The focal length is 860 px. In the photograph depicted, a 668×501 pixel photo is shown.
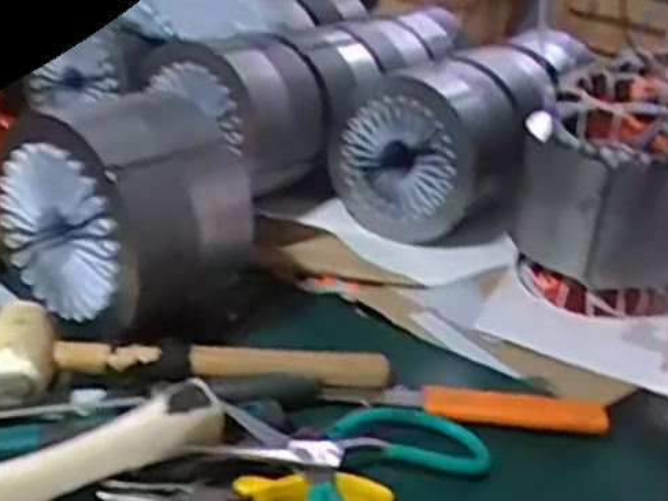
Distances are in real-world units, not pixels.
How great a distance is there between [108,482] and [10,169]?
231 millimetres

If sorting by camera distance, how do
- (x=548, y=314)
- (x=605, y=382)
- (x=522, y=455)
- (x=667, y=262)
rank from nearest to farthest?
(x=522, y=455)
(x=605, y=382)
(x=548, y=314)
(x=667, y=262)

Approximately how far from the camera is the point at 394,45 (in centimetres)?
94.6

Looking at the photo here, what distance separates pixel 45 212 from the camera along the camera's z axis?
1.828 feet

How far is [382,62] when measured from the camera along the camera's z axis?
917 mm

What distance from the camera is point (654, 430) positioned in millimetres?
617

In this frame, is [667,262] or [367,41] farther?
[367,41]

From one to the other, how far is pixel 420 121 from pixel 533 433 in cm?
32.2

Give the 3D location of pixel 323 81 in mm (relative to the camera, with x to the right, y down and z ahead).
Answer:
(-10, -162, 826)

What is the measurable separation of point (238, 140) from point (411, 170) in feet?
0.527

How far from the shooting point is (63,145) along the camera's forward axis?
1.739ft

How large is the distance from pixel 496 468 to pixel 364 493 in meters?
0.097

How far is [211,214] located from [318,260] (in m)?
0.194

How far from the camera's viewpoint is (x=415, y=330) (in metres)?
0.679

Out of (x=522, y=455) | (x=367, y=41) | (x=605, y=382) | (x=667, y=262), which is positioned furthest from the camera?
(x=367, y=41)

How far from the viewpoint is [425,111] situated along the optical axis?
0.763 m

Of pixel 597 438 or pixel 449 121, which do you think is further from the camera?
pixel 449 121

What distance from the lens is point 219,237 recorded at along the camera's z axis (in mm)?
572

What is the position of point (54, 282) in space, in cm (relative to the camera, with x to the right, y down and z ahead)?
(-18.8, 2.2, 58.0)

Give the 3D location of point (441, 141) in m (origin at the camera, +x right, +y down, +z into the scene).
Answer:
(0.095, -0.096, 0.761)

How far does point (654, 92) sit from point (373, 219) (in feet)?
0.911

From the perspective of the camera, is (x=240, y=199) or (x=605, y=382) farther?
(x=605, y=382)

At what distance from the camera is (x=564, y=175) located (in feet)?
2.273
